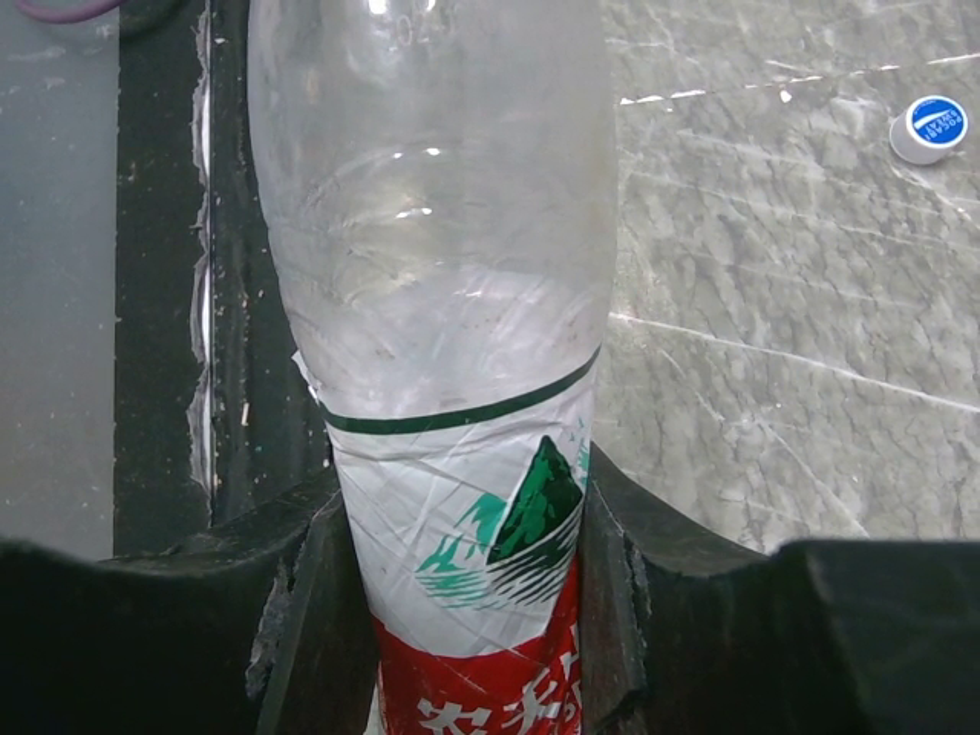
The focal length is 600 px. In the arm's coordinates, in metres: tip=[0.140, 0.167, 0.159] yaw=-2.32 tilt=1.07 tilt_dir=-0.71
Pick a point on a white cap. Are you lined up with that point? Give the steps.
White cap: pixel (930, 129)
Going straight down, the gripper lands at: (479, 439)
Gap right in the picture ≈ 0.206 m
Gap up in the picture ≈ 0.160 m
Picture right, in the arm's axes = (cos(yaw), sin(yaw)) = (cos(-2.32), sin(-2.32)) = (-0.681, -0.732)
Picture up, in the arm's axes = (-sin(yaw), cos(yaw)) = (0.732, -0.681)
Move = gap right · picture right + gap up · picture up = 0.206 · (-0.681, -0.732) + 0.160 · (0.732, -0.681) = (-0.023, -0.260) m
Target = tip + move = (0.140, 0.167) + (-0.023, -0.260) = (0.117, -0.093) m
Length of the move = √((-0.023)² + (-0.260)²) = 0.261 m
Lined up (within 0.02 m)? 0.261 ≥ 0.02, so no
